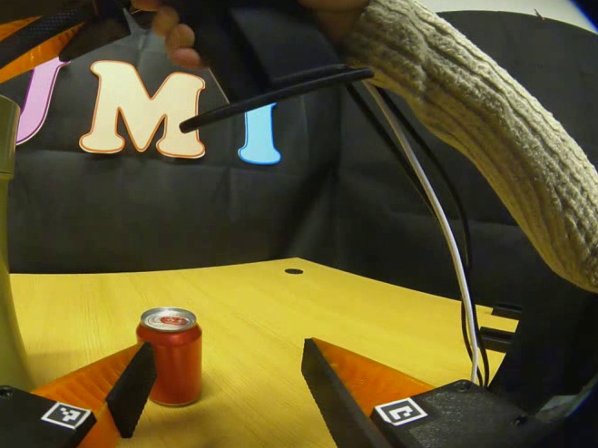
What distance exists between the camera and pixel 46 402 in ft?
0.16

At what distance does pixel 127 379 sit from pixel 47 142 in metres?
0.66

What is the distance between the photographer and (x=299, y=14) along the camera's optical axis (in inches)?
4.38

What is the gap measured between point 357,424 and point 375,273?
0.94 meters

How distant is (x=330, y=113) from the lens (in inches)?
42.28

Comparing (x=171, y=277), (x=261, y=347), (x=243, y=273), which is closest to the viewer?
(x=261, y=347)

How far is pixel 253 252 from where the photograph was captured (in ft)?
2.99

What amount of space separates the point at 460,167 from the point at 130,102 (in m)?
1.03

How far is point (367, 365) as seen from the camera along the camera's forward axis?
116 mm

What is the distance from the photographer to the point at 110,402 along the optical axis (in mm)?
68

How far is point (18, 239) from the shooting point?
425mm

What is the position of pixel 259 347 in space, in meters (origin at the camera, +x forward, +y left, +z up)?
(0.379, 0.048, -0.201)

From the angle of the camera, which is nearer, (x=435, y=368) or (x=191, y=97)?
(x=435, y=368)

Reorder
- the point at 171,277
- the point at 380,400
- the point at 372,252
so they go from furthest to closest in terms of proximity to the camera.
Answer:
the point at 372,252
the point at 171,277
the point at 380,400

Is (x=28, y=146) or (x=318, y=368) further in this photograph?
(x=28, y=146)

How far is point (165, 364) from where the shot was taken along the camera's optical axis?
186 millimetres

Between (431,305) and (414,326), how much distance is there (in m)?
0.17

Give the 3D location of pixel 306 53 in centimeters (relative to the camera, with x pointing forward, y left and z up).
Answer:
(11.0, -0.8, 8.5)

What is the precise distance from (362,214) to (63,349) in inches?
36.74

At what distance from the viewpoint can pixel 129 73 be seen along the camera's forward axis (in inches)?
21.88

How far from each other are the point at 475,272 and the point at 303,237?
2.119ft

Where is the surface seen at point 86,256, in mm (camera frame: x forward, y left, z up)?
(555, 498, -93)
